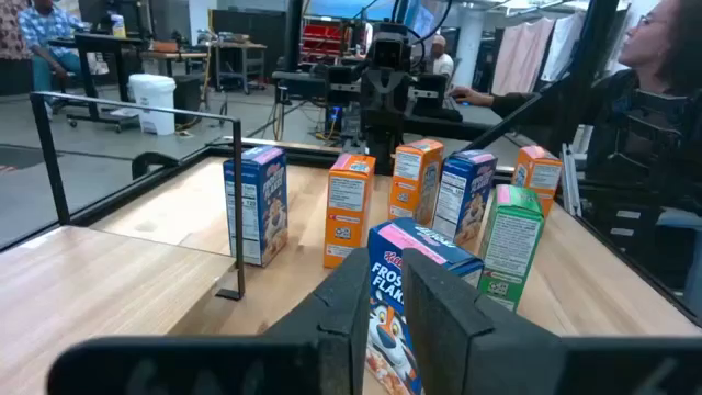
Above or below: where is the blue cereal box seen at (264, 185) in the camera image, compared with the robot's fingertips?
Above.
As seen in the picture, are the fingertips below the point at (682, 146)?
Yes.
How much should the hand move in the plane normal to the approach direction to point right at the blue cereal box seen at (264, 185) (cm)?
10.7 cm to the left; 6.0 cm down.
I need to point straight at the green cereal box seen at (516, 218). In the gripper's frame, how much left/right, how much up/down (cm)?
13.3 cm to the right; 6.7 cm down.
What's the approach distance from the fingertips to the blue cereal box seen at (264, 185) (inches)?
10.5 in.
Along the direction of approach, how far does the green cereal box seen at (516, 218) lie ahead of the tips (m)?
0.194 m.
